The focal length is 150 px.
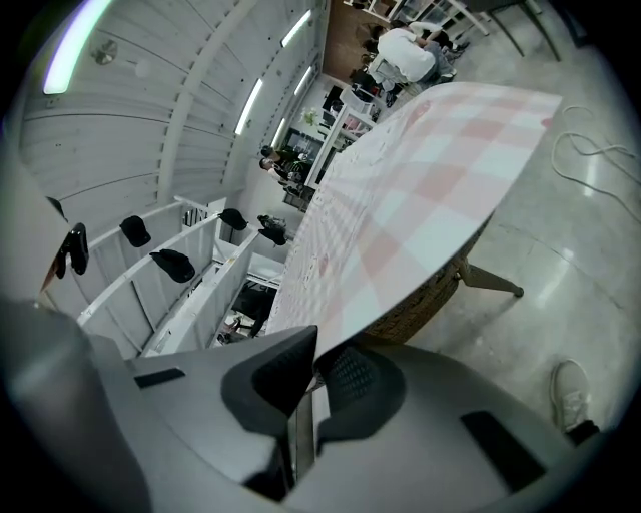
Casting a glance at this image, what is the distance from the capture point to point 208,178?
2587 millimetres

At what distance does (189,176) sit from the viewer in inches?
78.88

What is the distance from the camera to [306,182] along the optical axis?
1.20 metres

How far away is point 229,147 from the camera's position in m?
2.68

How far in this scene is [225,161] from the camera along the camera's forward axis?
286.2 centimetres

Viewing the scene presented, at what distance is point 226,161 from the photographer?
289.9 centimetres

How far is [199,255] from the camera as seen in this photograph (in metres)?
1.15

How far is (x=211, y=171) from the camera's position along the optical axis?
2.56 metres
